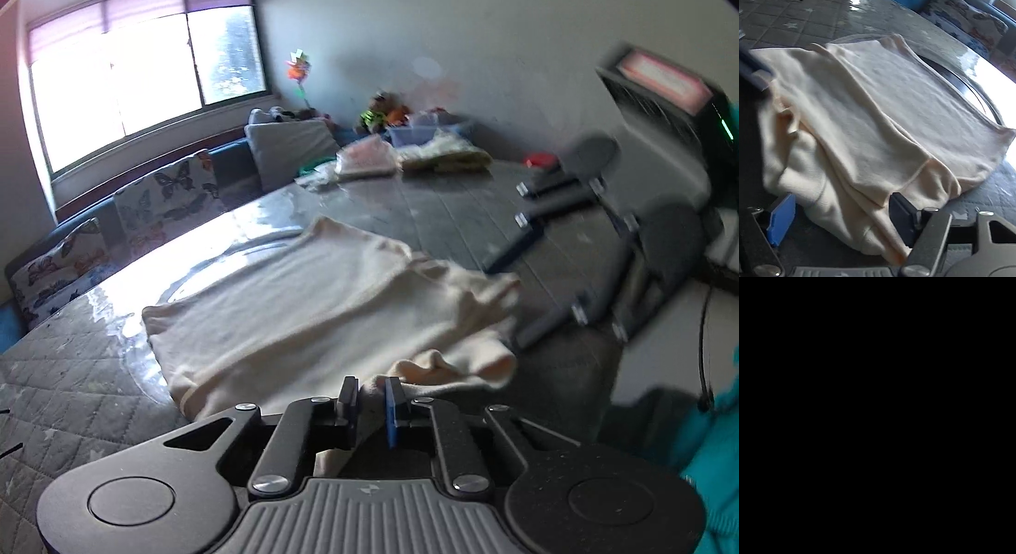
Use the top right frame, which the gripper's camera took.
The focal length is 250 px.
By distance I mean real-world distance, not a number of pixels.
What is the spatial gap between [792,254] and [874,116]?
162 mm

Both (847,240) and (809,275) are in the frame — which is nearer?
(809,275)

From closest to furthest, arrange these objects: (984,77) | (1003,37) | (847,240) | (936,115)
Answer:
(847,240)
(936,115)
(984,77)
(1003,37)

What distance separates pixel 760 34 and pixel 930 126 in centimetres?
28.6

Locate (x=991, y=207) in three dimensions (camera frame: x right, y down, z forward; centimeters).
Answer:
(13.2, 7.8, 26.2)

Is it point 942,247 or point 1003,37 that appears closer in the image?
point 942,247

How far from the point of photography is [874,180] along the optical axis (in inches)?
8.35

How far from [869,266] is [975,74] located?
0.471 metres

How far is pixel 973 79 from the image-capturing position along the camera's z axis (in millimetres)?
490

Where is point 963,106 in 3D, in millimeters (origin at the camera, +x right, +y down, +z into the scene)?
(139, -51, 391)

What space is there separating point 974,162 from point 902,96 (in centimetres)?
13.0

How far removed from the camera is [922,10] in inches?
68.53

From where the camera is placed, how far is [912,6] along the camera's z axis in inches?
65.24

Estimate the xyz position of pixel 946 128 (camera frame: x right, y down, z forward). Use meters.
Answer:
(0.092, -0.012, 0.330)

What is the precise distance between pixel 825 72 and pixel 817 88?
3.0 centimetres

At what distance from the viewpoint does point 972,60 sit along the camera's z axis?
57.5 cm

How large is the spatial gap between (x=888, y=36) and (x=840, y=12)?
0.139m

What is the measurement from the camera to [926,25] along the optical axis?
644 mm

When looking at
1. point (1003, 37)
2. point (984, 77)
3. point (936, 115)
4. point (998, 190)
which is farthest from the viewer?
point (1003, 37)

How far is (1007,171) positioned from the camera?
12.56 inches

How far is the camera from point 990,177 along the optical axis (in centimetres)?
29.6

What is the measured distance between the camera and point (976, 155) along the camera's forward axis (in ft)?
1.027

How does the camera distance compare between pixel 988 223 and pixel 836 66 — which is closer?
pixel 988 223
